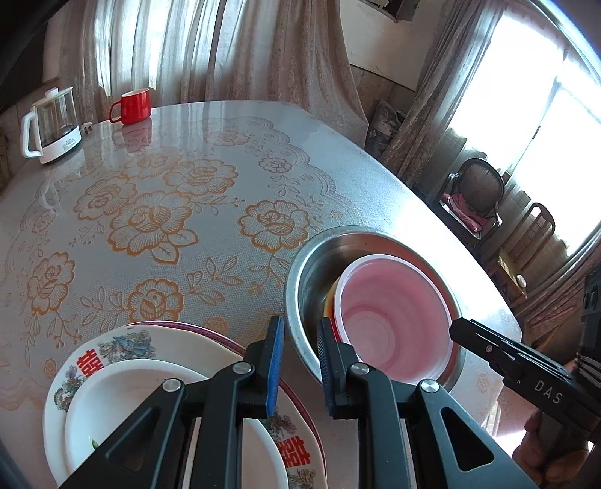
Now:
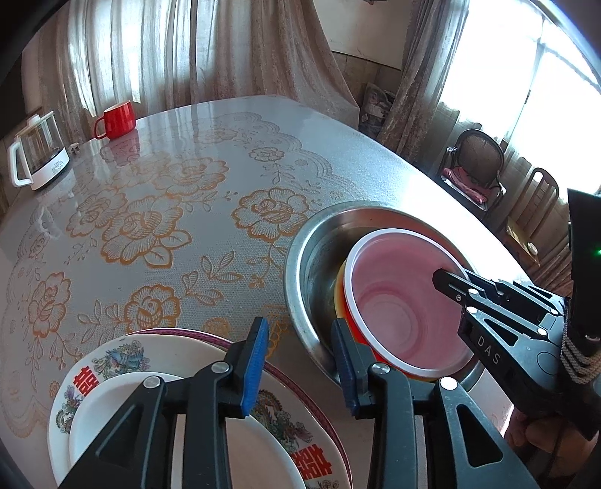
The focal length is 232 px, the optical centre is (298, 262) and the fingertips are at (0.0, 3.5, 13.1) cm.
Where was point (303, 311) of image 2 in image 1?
[299, 320]
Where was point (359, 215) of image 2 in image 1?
[356, 239]
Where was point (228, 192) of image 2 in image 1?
[236, 199]
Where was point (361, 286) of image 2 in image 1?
[349, 302]
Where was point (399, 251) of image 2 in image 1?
[388, 275]
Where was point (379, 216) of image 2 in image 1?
[374, 241]
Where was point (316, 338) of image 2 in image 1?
[307, 344]
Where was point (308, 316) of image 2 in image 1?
[302, 325]
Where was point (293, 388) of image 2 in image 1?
[282, 385]
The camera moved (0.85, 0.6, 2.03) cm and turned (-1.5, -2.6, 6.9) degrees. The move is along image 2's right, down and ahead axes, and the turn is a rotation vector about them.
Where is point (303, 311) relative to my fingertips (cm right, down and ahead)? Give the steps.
Match in image 1: (299, 320)
Lens distortion: small
Without the rotation = (299, 320) rotated by (1.5, 2.6, -6.9) degrees = (316, 313)
Shift in x = 316 − 303 = 13 px
Pixels from centre = 316 − 298 = 18 px
Depth = (focal length × move right − pixels from centre × move ahead) / shift = (232 × 0.85 − 18 × 2.03) / 13 = (197.2 − 36.54) / 13 = 160.66 / 13 = 12.4 cm
Right of the camera = (x − centre x) × depth / focal length = (303 − 298) × 12.4 / 232 = 0.3 cm
Down from the camera = (y − centre y) × depth / focal length = (311 − 262) × 12.4 / 232 = 2.6 cm
From the fingertips = (right, down, depth) − fingertips = (0.3, 2.6, 12.4) − (0.0, 3.5, 13.1) = (0.3, -0.9, -0.7) cm
Between the fingers? maybe
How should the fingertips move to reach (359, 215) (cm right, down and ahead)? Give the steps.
Match in image 1: (356, 239)
Lens distortion: too large to triangulate
Depth ≈ 19.2 cm
Right of the camera ≈ 5.3 cm
Down from the camera ≈ -4.1 cm
From the fingertips = (right, down, depth) − fingertips = (5.3, -4.1, 19.2) − (0.0, 3.5, 13.1) = (5.3, -7.6, 6.1) cm
Between the fingers? no
